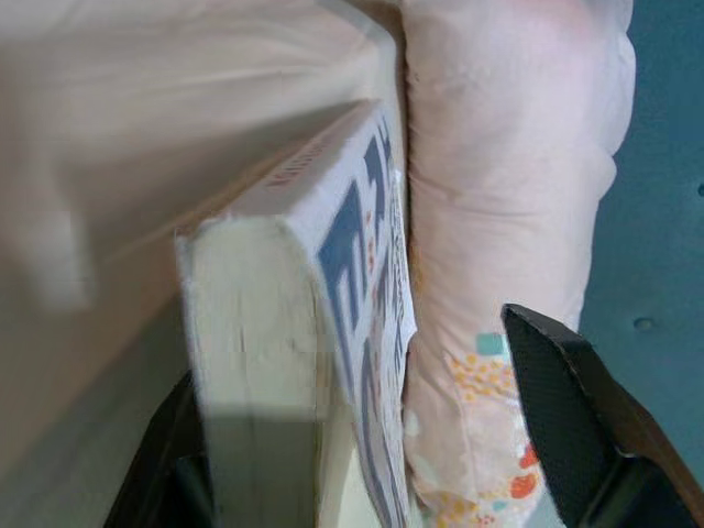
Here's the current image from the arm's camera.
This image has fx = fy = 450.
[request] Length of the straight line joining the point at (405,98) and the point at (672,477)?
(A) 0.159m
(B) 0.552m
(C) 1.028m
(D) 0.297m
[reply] (D)
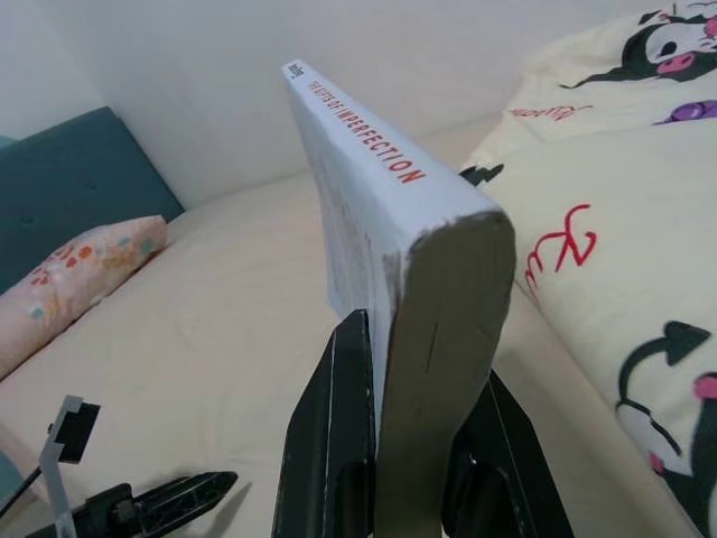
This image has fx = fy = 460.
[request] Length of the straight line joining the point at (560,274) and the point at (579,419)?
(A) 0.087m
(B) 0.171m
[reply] (A)
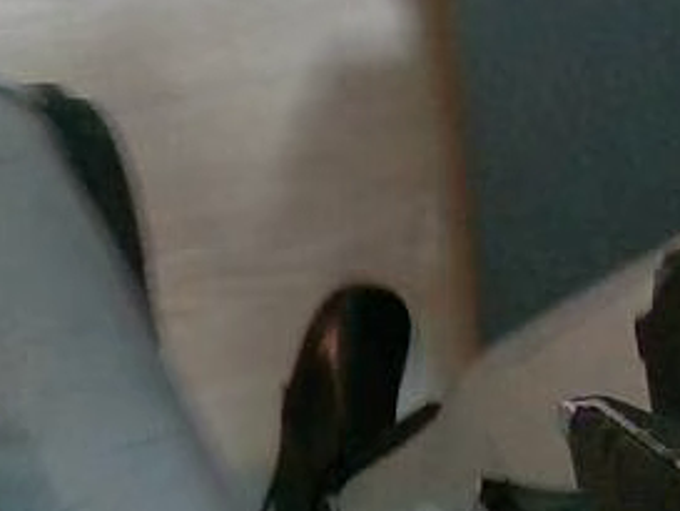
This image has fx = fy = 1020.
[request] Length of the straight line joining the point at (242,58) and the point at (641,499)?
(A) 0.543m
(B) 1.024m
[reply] (A)
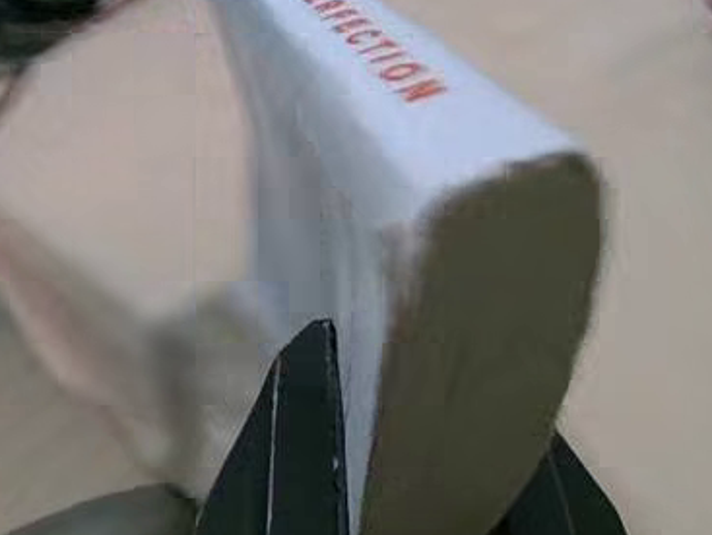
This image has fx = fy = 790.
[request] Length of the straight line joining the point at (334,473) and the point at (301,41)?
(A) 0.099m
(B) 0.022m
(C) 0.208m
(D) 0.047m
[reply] (D)
